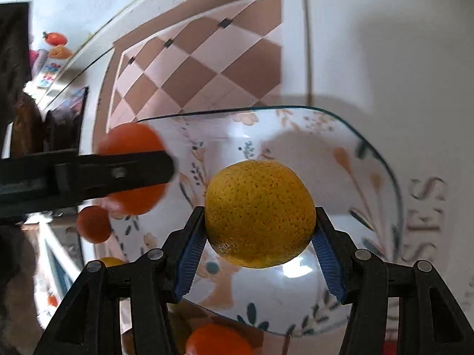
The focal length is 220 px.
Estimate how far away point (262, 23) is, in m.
0.17
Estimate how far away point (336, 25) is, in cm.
14.6
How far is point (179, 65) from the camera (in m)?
0.21
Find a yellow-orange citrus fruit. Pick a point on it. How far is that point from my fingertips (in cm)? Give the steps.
Where the fingertips would meet: at (259, 215), depth ≈ 12.9 cm
Yellow-orange citrus fruit: at (259, 213), depth ≈ 8.2 cm
Forward = object depth - fingertip depth = 8.2 - 12.9 = -4.7 cm
Right of the fingertips ≈ 0.0 cm
Down from the fingertips ≈ -1.4 cm
Distance = √(forward² + right² + down²) = √((-4.7)² + 0.0² + (-1.4)²) = 4.9 cm
